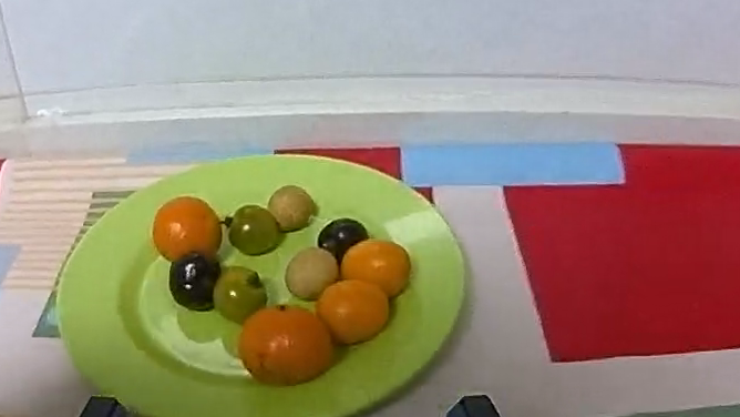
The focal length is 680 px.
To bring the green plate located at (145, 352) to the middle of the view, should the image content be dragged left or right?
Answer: Right
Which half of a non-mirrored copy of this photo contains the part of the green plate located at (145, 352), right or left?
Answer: Left
